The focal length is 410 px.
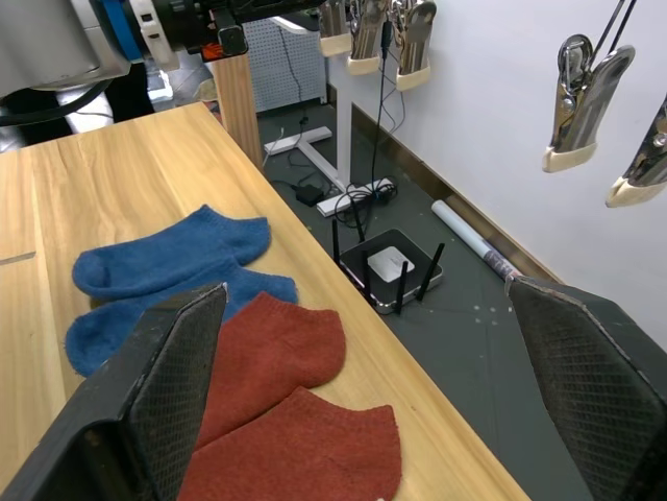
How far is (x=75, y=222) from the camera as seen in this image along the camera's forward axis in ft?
1.478

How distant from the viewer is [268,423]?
10.92 inches

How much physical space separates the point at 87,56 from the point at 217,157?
0.306m

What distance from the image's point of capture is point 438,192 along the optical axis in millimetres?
1437

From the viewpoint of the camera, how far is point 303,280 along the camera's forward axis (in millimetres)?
375

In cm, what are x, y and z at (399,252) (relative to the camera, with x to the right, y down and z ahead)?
(20.6, 2.2, 125.0)

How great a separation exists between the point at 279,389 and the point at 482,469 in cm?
14.5

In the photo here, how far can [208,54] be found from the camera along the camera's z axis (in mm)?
264

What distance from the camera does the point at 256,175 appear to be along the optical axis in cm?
49.8

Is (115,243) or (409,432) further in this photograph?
(115,243)

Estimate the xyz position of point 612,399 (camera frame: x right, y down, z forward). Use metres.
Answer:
(0.046, 0.026, 0.066)

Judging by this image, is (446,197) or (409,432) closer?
(409,432)

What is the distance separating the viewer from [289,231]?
0.423m

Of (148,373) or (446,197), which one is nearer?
(148,373)

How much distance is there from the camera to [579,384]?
0.075 m

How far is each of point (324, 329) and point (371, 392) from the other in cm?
6.4

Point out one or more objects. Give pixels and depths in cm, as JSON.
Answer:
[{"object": "white tube", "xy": [469, 235], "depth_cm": 129.3}, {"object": "black router", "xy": [391, 266], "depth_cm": 120.8}]

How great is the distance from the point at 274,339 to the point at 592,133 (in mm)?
256
